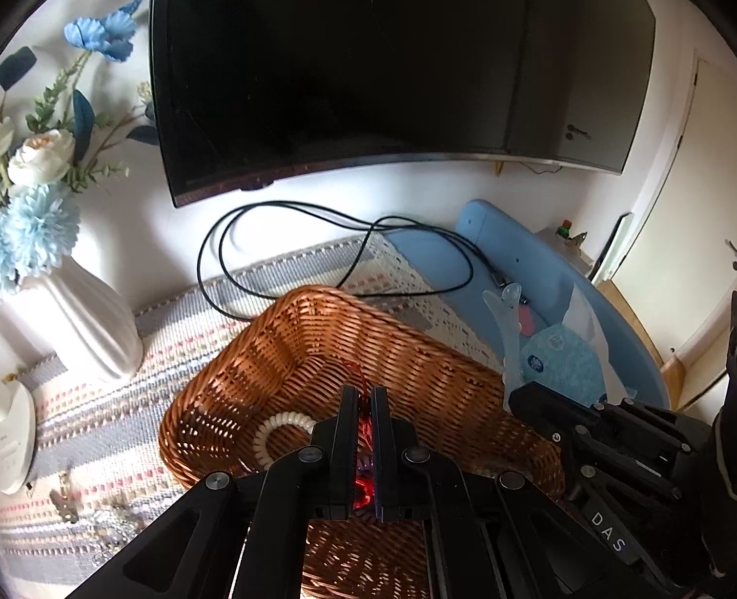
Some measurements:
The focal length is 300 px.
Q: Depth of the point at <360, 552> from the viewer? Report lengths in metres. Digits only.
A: 0.149
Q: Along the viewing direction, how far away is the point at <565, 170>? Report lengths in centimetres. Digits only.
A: 59.7
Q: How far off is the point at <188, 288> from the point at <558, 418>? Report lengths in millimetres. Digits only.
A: 381
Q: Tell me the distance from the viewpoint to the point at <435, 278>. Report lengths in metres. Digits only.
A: 0.380
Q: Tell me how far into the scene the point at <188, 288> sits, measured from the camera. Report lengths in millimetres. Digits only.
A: 321
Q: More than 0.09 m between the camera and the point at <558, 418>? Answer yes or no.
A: yes
